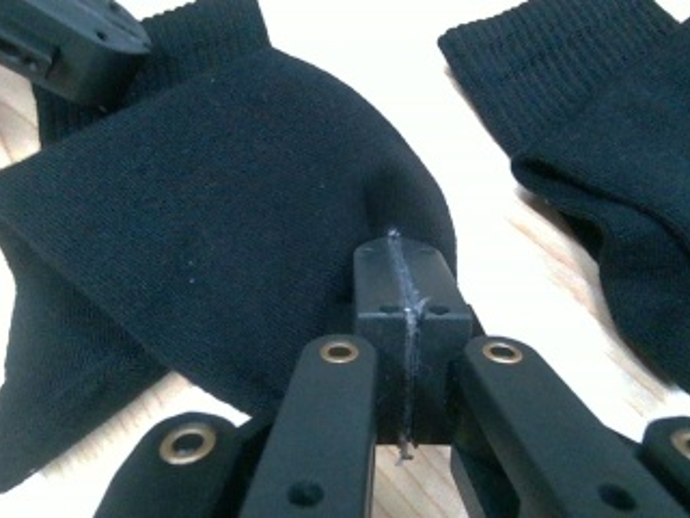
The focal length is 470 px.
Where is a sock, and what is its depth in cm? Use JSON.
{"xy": [180, 223], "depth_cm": 10.5}
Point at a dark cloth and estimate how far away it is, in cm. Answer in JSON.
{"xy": [641, 108], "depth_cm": 11.1}
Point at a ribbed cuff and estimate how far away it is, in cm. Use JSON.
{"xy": [533, 59], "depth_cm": 13.6}
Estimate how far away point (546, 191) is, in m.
0.11
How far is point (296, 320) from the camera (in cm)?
8.7
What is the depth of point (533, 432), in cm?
5.4
